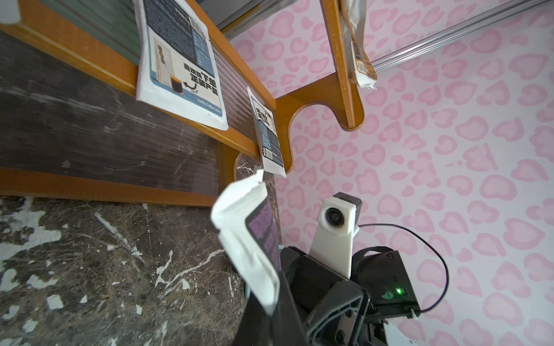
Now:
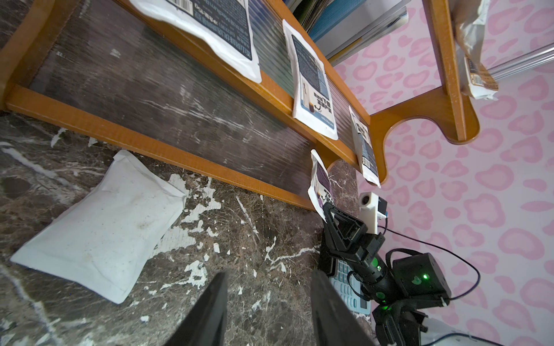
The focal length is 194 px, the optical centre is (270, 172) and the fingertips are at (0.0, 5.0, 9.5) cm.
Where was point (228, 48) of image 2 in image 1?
out of view
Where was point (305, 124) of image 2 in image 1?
[165, 109]
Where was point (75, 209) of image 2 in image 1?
out of view
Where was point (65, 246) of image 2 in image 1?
out of view
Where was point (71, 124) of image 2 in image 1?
out of view
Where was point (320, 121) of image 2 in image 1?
[196, 105]
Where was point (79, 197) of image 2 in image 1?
out of view
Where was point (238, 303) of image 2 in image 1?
out of view
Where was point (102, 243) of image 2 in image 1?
out of view
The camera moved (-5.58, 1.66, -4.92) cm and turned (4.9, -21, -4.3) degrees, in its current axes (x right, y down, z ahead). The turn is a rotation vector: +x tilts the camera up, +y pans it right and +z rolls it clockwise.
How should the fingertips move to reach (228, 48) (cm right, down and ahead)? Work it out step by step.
In image 1: out of view, so can't triangulate
Estimated depth ≈ 14.5 cm
Right of the camera ≈ -3.1 cm
Down from the camera ≈ -8.7 cm
Offset = (right, down, depth) - fingertips = (-3.1, -8.7, 14.5) - (0.0, 5.0, 9.5) = (-3.1, -13.7, 5.0) cm
Between the fingers? no
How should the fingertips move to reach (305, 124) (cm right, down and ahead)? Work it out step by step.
In image 1: (165, 109)
Lens distortion: small
Without the rotation = (165, 109) rotated by (-4.9, 21, 4.3) degrees = (250, 129)
Shift in x = 250 - 305 = -55 px
Pixels from centre = 250 - 270 = -20 px
Depth = (focal length × move right - pixels from centre × move ahead) / shift = (194 × (-5.58) - (-20) × (-4.92)) / (-55) = (-1082.52 - 98.4) / (-55) = -1180.92 / (-55) = 21.5 cm
Right of the camera ≈ 3.9 cm
Down from the camera ≈ -5.0 cm
Offset = (right, down, depth) - fingertips = (3.9, -5.0, 21.5) - (0.0, 5.0, 9.5) = (3.9, -10.0, 12.0) cm
Between the fingers? no
